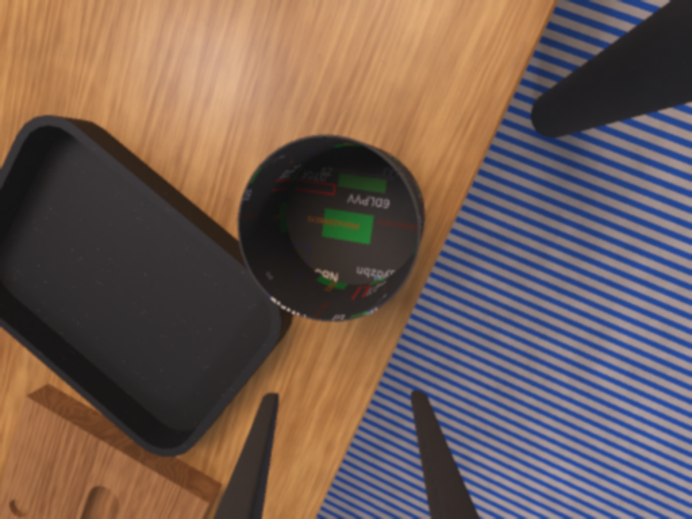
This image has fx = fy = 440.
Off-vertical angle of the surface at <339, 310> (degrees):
0
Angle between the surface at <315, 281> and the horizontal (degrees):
89
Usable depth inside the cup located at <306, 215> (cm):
7.0
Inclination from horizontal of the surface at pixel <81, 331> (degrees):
0
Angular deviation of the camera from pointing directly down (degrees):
16
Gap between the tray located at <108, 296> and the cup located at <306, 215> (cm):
2.2
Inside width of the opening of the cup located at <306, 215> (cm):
8.8
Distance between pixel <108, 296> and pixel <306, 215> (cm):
17.0
